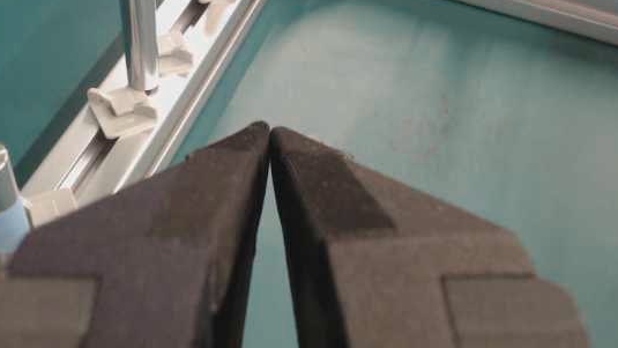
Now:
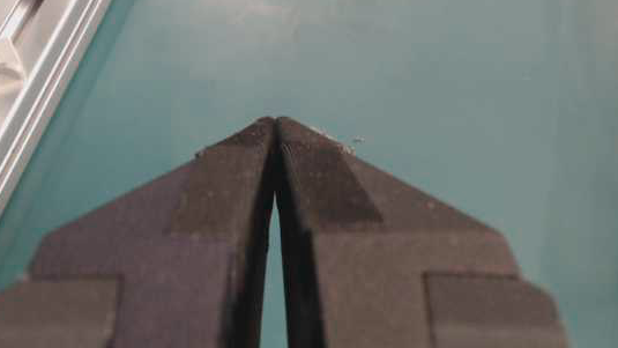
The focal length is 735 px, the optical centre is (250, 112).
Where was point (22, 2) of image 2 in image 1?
[87, 152]
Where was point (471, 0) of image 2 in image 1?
[550, 180]
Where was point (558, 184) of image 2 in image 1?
out of view
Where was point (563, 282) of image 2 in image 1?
out of view
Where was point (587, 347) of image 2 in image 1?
out of view
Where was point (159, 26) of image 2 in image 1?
hidden
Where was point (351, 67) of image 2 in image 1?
hidden
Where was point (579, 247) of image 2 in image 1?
out of view
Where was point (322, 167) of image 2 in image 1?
on the gripper
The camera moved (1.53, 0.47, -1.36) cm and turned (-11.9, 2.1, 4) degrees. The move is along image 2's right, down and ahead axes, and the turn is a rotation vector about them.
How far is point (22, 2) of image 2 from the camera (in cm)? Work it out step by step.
Match in image 1: (87, 152)
Lens distortion: small
With the camera's turn undone = (87, 152) rotated by (11.9, -2.1, -4) degrees = (55, 11)
Parallax in x = 55 - 22 = 33 px
Pixels from centre = 55 - 250 = -195 px
Depth = (focal length · move right - pixels from centre · move ahead) / parallax = (735 · 1.53 - (-195) · (-1.36)) / 33 = (1124.55 - 265.2) / 33 = 859.35 / 33 = 26.0 cm
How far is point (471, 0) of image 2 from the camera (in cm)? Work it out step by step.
Match in image 1: (550, 180)
Lens distortion: small
With the camera's turn undone = (550, 180) rotated by (11.9, -2.1, -4) degrees = (519, 7)
Parallax in x = 519 - 471 = 48 px
Pixels from centre = 519 - 250 = 269 px
Depth = (focal length · move right - pixels from centre · move ahead) / parallax = (735 · 1.53 - 269 · (-1.36)) / 48 = (1124.55 - (-365.84)) / 48 = 1490.39 / 48 = 31.0 cm
